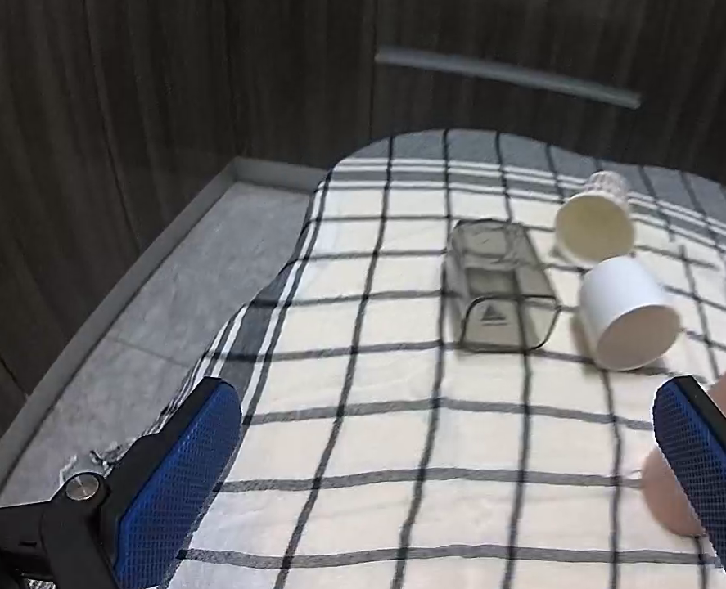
farthest of the point at (304, 501) and the point at (238, 298): The point at (238, 298).
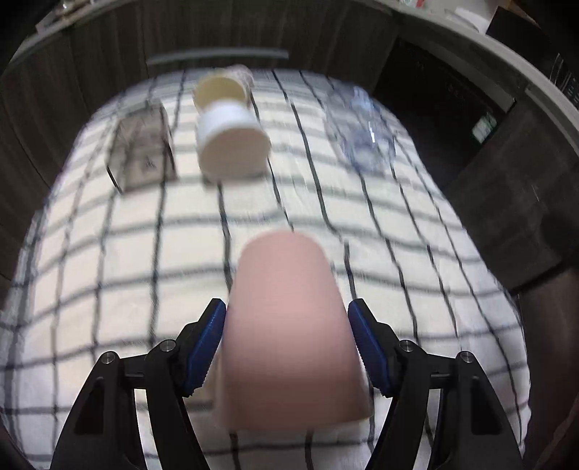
farthest of the point at (454, 233) and the point at (129, 181): The point at (454, 233).
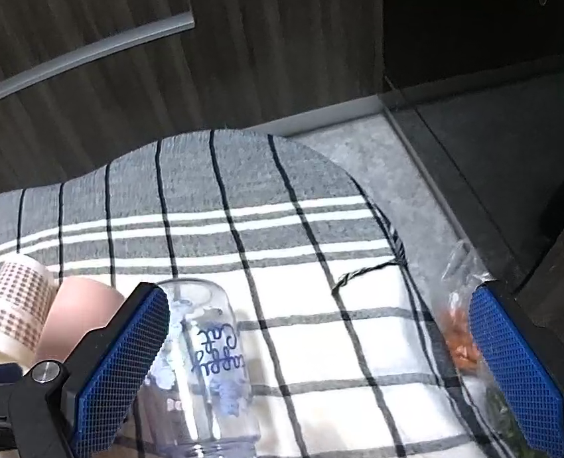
farthest of the point at (257, 256) and the point at (81, 152): The point at (81, 152).
